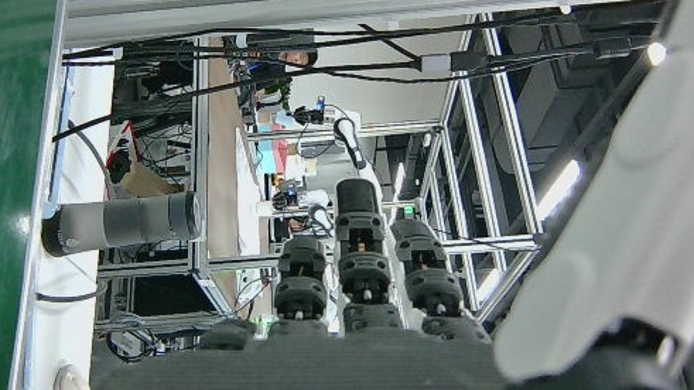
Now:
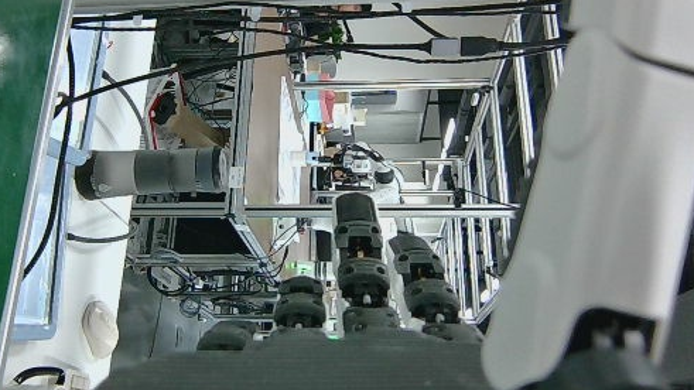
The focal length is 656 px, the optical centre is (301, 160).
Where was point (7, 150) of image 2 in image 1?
[11, 172]
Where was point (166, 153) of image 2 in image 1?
[135, 201]
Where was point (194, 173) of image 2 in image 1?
[167, 219]
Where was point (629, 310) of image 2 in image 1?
on the gripper
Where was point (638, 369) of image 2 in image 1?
on the gripper
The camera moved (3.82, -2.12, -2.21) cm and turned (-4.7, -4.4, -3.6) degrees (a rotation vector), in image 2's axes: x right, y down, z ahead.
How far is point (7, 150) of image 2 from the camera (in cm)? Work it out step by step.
Match in image 1: (11, 172)
Lens distortion: small
With the camera's turn undone = (11, 172) rotated by (4.7, 4.4, 3.6) degrees = (70, 102)
Shift in x = 70 - 7 = 63 px
Pixels from centre = 70 - 301 = -231 px
Depth = (focal length * move right - pixels from centre * move ahead) / shift = (656 * 3.82 - (-231) * (-2.21)) / 63 = (2505.92 - 510.51) / 63 = 1995.41 / 63 = 31.7 cm
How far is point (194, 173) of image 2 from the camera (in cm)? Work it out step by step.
Match in image 1: (167, 219)
Lens distortion: small
With the camera's turn undone = (167, 219) rotated by (4.7, 4.4, 3.6) degrees = (217, 158)
Shift in x = 217 - 194 = 23 px
Pixels from centre = 217 - 301 = -84 px
Depth = (focal length * move right - pixels from centre * move ahead) / shift = (656 * 3.82 - (-84) * (-2.21)) / 23 = (2505.92 - 185.64) / 23 = 2320.28 / 23 = 100.9 cm
